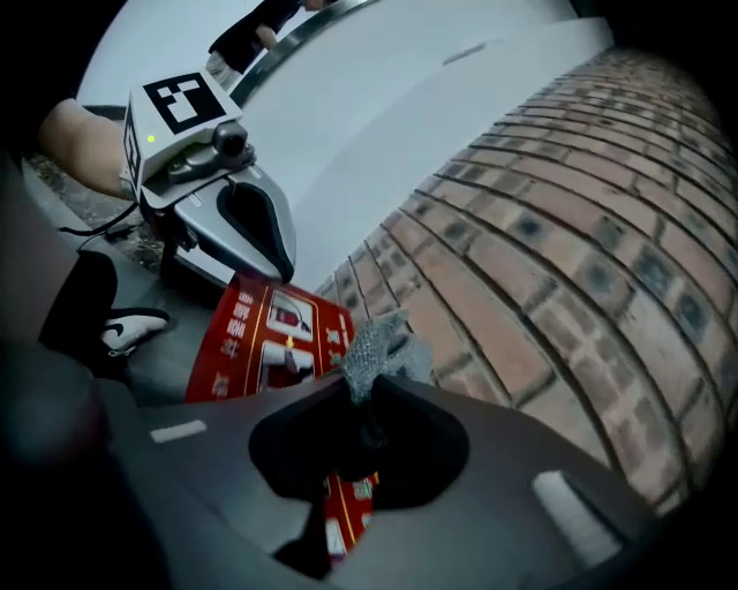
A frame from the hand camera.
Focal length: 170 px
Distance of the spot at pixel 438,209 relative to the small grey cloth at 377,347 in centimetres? 30.7 centimetres
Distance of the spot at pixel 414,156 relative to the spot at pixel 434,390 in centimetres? 48.4 centimetres
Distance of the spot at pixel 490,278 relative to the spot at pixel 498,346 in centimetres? 8.1 centimetres
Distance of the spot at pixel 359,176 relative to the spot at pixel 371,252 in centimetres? 21.1 centimetres
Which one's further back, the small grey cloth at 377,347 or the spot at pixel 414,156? The spot at pixel 414,156
